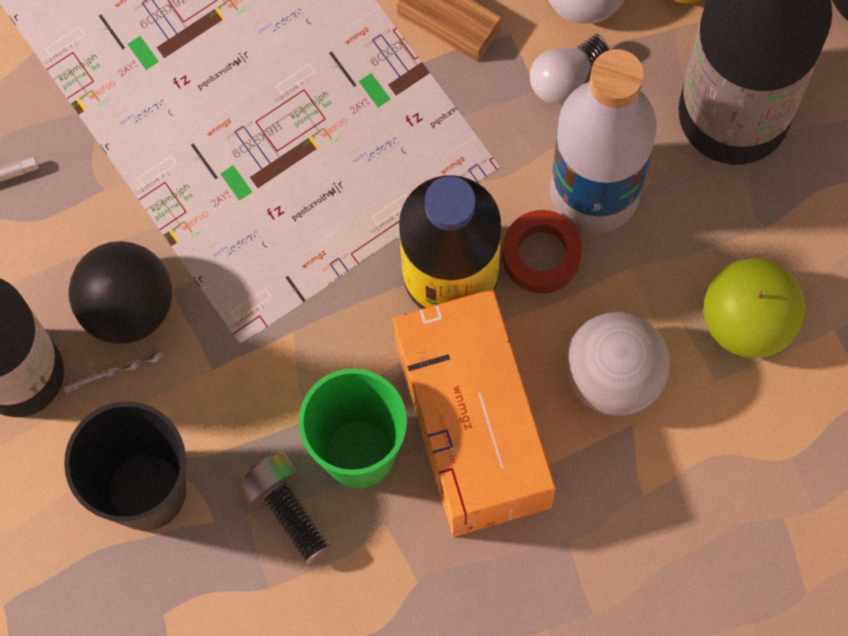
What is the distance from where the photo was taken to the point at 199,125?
1.671 meters

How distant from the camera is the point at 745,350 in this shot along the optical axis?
1.589 metres

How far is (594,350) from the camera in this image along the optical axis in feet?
5.139

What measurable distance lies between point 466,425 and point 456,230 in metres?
0.128

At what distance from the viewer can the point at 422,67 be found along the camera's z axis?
1679 millimetres

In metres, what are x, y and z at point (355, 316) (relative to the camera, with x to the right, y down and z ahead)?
(-0.045, -0.001, 1.638)

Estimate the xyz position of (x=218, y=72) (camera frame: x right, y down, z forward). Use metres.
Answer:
(-0.139, -0.166, 1.680)

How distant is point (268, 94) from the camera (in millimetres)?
1676

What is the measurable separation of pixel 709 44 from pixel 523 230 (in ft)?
0.660

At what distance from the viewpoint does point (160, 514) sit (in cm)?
153.1

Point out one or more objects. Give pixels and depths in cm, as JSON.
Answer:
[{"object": "block", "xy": [454, 23], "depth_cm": 166.3}]

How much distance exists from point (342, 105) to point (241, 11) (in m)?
0.097

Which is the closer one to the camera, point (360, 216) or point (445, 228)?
point (445, 228)

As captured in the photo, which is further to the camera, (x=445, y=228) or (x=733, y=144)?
(x=733, y=144)

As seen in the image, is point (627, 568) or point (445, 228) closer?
point (445, 228)

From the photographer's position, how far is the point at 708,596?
1591mm

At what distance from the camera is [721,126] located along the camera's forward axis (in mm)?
1593

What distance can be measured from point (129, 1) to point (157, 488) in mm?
338
